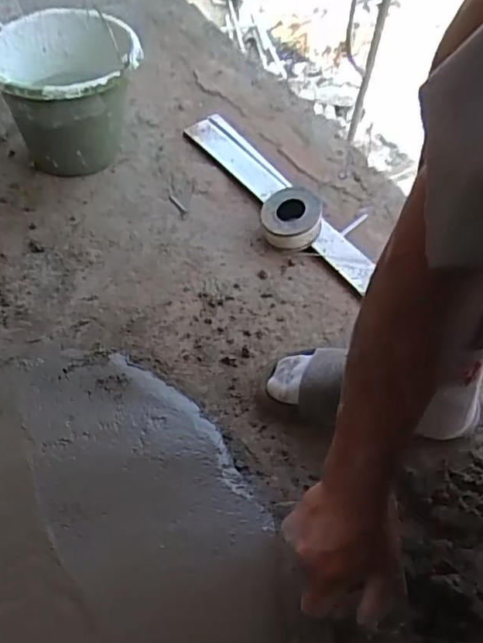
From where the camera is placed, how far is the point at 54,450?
606 millimetres

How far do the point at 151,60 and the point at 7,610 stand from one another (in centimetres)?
107.1

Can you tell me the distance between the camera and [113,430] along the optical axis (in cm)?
63.4

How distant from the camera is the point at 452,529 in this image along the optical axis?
0.584 meters

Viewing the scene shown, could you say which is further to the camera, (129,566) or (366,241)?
(366,241)

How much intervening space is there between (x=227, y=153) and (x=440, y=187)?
28.53 inches

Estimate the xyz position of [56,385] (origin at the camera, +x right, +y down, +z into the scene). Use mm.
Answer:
(-242, 87, 678)

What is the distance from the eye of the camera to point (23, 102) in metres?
0.864

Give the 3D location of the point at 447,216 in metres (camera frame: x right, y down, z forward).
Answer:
(0.106, -0.048, 0.331)

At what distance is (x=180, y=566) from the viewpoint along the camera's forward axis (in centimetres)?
52.2

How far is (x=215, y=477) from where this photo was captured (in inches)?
23.82

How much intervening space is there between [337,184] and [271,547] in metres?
0.628

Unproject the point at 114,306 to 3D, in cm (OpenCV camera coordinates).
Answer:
(-18.7, -1.2, 78.6)

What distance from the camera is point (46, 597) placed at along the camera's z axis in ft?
1.614

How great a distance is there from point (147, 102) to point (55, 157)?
253 mm

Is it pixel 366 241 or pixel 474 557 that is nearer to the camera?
pixel 474 557

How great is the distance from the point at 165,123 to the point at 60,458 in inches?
26.92

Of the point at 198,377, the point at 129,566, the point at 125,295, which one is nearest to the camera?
the point at 129,566

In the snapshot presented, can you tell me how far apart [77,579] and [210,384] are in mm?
304

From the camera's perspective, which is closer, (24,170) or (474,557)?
(474,557)

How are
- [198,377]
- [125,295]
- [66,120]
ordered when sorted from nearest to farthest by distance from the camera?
[198,377], [125,295], [66,120]

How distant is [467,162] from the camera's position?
0.315 metres

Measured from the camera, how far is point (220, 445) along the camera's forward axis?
636 millimetres
